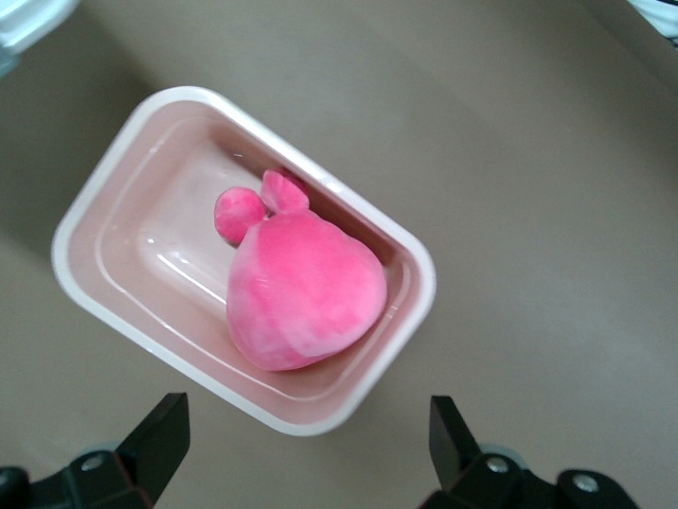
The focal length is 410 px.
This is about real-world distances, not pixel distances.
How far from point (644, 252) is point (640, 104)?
0.200m

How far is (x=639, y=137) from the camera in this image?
0.543m

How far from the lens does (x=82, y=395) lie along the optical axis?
0.533m

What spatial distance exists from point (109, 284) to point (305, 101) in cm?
31.0

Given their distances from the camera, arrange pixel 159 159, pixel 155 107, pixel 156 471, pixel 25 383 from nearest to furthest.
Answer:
pixel 156 471, pixel 155 107, pixel 159 159, pixel 25 383

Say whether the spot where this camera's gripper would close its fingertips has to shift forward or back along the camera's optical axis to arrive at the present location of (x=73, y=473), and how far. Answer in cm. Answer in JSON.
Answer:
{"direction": "back", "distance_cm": 6.2}

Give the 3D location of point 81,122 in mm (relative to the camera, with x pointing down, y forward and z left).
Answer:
(-163, 494, 317)

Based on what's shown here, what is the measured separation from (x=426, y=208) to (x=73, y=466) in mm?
481

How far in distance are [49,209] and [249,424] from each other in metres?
0.377

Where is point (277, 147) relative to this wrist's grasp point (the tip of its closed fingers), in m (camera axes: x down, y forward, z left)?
(-0.159, 0.213, 0.049)

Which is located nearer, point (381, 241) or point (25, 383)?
point (381, 241)

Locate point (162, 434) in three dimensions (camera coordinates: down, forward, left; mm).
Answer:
(56, 127, 56)

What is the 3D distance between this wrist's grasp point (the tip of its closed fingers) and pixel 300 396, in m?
0.309

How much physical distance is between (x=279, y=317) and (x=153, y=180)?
0.233 meters

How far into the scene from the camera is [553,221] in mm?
549

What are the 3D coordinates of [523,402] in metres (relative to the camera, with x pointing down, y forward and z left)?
(0.208, 0.580, -0.259)

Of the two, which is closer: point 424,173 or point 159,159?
point 159,159

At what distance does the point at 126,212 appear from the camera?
1.520 ft

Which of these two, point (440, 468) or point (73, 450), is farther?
point (73, 450)

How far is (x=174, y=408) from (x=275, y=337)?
24.5 cm

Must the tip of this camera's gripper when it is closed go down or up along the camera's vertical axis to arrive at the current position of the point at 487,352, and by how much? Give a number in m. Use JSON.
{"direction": "down", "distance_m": 0.074}

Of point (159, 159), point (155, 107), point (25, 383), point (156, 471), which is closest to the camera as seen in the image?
point (156, 471)

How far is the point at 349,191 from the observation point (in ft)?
1.269

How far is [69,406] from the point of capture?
534 mm

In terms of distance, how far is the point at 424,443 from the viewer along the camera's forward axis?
0.578 metres

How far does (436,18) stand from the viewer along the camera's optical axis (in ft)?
1.661

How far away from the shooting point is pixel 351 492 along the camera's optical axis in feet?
1.903
